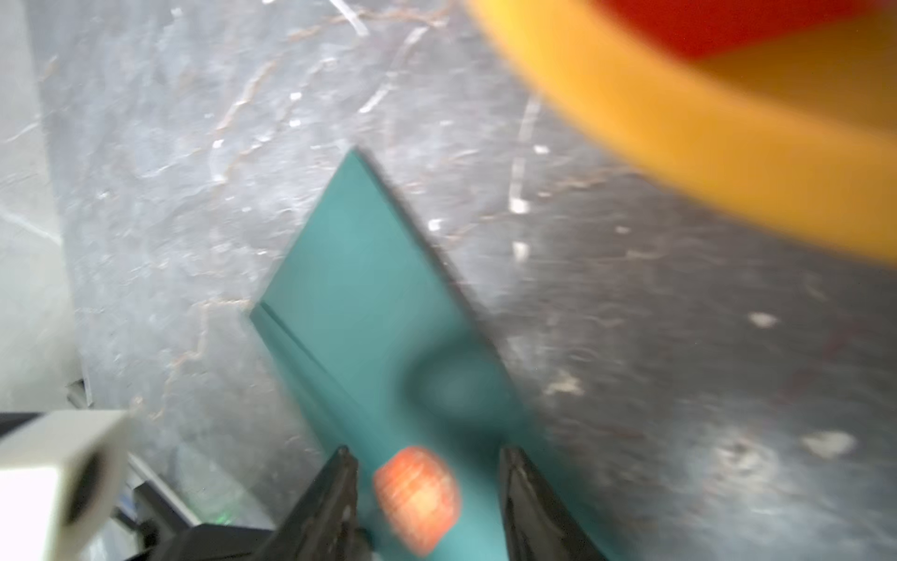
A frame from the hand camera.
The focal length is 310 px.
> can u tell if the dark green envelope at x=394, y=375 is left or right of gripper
It's left for the dark green envelope at x=394, y=375.
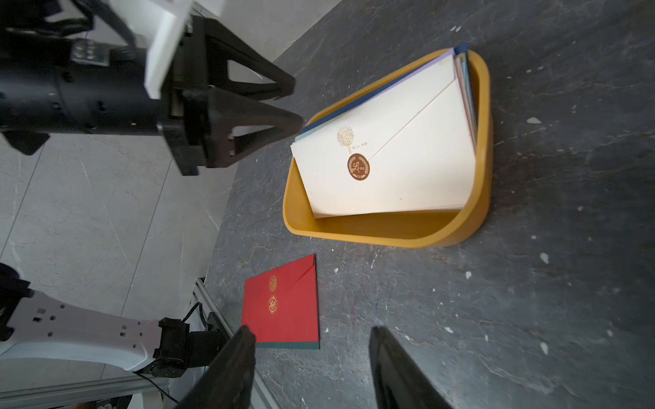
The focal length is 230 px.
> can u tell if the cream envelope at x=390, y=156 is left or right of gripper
It's right for the cream envelope at x=390, y=156.
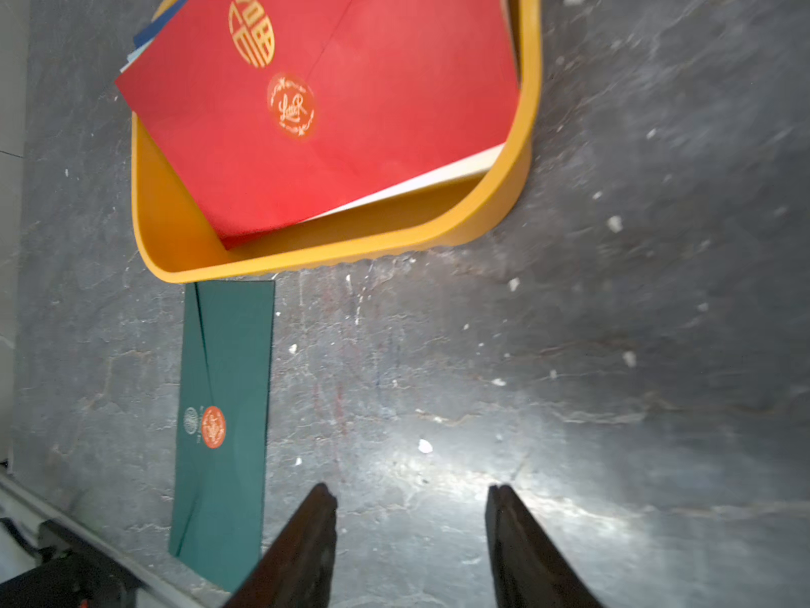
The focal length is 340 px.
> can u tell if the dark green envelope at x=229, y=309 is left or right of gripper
It's left for the dark green envelope at x=229, y=309.
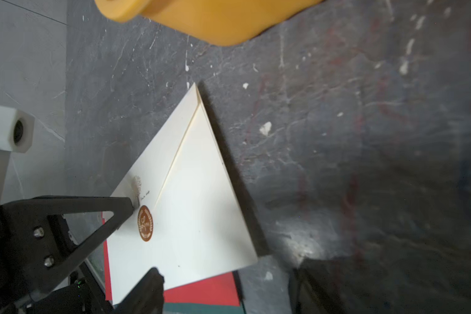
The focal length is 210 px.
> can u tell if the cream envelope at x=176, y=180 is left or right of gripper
It's left for the cream envelope at x=176, y=180.
